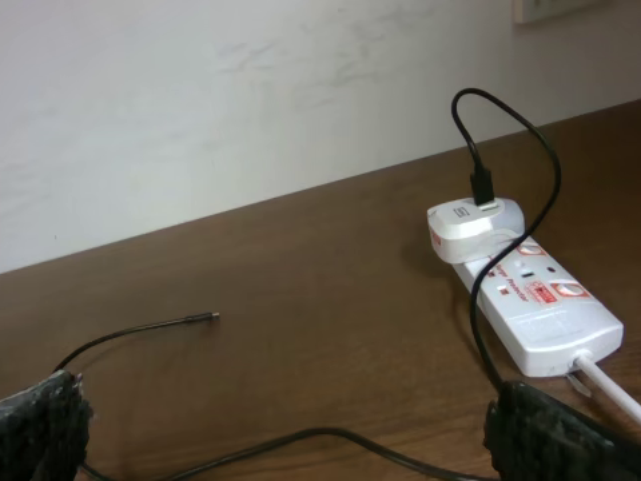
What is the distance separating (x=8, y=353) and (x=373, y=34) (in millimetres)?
555

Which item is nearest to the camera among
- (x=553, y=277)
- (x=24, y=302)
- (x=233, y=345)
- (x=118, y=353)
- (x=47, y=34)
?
(x=553, y=277)

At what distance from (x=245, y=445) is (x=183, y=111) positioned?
42.3 centimetres

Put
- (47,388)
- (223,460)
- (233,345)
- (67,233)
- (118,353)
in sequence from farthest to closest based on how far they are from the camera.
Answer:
(67,233)
(118,353)
(233,345)
(223,460)
(47,388)

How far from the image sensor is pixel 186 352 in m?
0.381

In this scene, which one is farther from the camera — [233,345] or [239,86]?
[239,86]

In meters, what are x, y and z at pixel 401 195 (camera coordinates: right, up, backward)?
(0.098, 0.055, -0.541)

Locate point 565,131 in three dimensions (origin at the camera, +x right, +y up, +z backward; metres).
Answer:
(0.319, 0.142, -0.585)

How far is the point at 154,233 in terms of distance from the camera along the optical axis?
62.4 cm

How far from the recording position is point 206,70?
529mm

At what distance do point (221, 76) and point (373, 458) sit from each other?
0.462 meters

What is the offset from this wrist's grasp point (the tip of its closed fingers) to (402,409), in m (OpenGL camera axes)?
(0.060, -0.075, -0.191)

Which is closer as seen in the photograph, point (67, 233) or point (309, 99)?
point (309, 99)

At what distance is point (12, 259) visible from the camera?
0.628m

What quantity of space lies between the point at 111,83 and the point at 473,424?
536 mm

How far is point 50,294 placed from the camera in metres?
0.537

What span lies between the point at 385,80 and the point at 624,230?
316mm

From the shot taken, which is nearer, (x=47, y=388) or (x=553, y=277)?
(x=47, y=388)

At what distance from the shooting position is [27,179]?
22.48 inches

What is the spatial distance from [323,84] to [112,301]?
37.0 centimetres

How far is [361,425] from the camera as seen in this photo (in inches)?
11.09

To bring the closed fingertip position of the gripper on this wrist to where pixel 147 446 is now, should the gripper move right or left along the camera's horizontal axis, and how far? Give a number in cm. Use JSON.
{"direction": "left", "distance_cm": 11.7}

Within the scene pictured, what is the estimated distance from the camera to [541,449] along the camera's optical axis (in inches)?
3.14

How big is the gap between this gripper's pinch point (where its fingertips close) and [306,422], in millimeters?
217

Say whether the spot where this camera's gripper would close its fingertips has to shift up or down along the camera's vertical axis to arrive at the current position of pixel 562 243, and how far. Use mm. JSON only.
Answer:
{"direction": "up", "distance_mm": 32}

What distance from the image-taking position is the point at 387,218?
502 mm

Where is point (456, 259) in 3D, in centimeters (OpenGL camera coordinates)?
(10.9, -1.6, -36.0)
